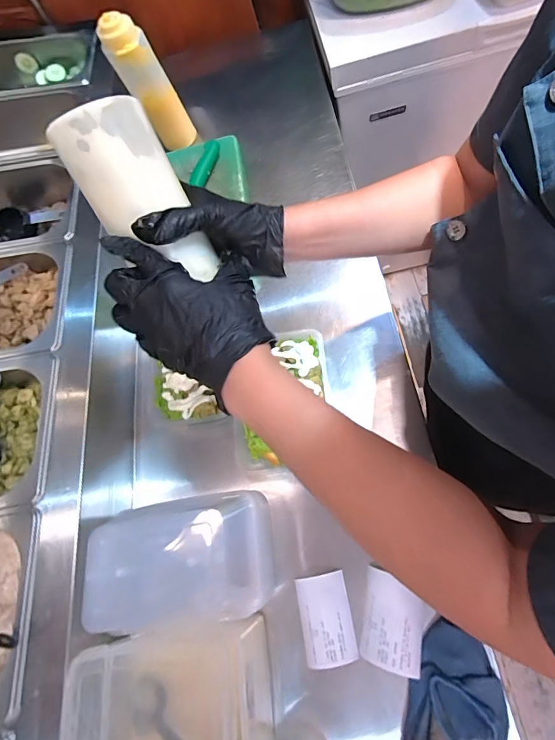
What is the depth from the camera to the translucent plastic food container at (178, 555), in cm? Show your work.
Edge pixels: (83, 577), (272, 549)
Physical size across the view ≈ 19.9 cm
Apparent size = √((272 - 83)² + (577 - 549)²) = 191 px
Focal length ≈ 400 px
Distance = focal length × physical size / apparent size = 400 × 19.9 / 191 = 41.7 cm
